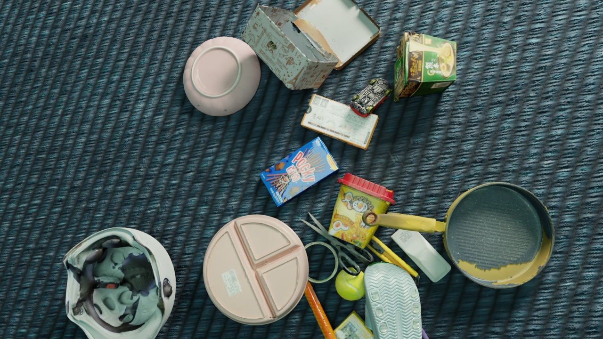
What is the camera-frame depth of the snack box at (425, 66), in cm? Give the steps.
Edge pixels: (407, 31), (407, 97)
Actual span parallel to the image plane ≈ 13.2 cm
Span in pixels = 97 - 31 = 66 px
Focal length ≈ 430 px
Depth = focal length × actual span / span in pixels = 430 × 13.2 / 66 = 86.0 cm
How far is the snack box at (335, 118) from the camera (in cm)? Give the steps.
Edge pixels: (307, 108), (373, 132)
Actual span parallel to the image plane ≈ 15.2 cm
Span in pixels = √((373 - 307)² + (132 - 108)²) = 70 px
Depth = focal length × actual span / span in pixels = 430 × 15.2 / 70 = 93.4 cm
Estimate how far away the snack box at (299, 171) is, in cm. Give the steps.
Edge pixels: (268, 190), (329, 152)
Actual span parallel to the image plane ≈ 15.7 cm
Span in pixels = √((329 - 268)² + (190 - 152)²) = 72 px
Depth = focal length × actual span / span in pixels = 430 × 15.7 / 72 = 93.8 cm
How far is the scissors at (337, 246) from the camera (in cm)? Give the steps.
Edge pixels: (301, 220), (369, 264)
Actual span parallel to the image plane ≈ 16.6 cm
Span in pixels = √((369 - 301)² + (264 - 220)²) = 81 px
Depth = focal length × actual span / span in pixels = 430 × 16.6 / 81 = 88.1 cm
